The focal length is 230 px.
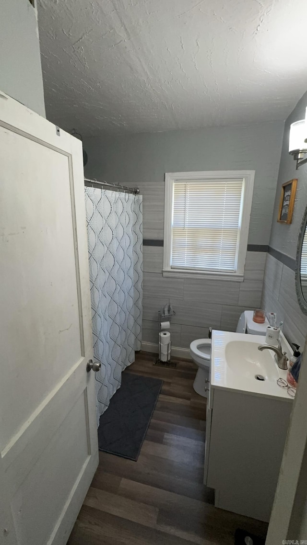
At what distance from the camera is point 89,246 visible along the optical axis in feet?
5.27

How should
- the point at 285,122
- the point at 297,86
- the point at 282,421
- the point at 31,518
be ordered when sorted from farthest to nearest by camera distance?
the point at 285,122, the point at 297,86, the point at 282,421, the point at 31,518

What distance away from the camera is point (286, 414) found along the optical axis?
43.9 inches

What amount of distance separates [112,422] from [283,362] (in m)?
1.39

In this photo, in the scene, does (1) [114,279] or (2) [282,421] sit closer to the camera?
(2) [282,421]

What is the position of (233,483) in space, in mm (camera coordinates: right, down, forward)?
(439, 1155, 1258)

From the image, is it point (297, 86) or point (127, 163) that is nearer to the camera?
point (297, 86)

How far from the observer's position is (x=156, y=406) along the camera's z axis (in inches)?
79.2

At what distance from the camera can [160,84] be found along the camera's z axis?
145 centimetres

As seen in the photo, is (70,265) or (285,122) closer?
(70,265)

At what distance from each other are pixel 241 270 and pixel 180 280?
638 mm

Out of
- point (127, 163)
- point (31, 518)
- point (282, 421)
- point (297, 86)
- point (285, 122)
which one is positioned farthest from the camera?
point (127, 163)

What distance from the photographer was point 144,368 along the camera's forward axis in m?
2.53

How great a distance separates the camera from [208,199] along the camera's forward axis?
91.7 inches

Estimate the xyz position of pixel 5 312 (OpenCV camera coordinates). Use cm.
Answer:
(-43, 12, 67)

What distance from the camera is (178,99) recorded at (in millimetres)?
1643

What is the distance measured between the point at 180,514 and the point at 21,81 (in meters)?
2.15

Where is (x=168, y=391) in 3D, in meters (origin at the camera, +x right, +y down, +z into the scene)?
(0.14, 1.14, 2.18)

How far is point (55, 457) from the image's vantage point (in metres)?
1.00

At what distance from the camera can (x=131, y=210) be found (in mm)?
2254

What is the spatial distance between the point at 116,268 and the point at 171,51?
4.79 ft

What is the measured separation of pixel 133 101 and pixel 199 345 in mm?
2143

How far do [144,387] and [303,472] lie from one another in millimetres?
1966
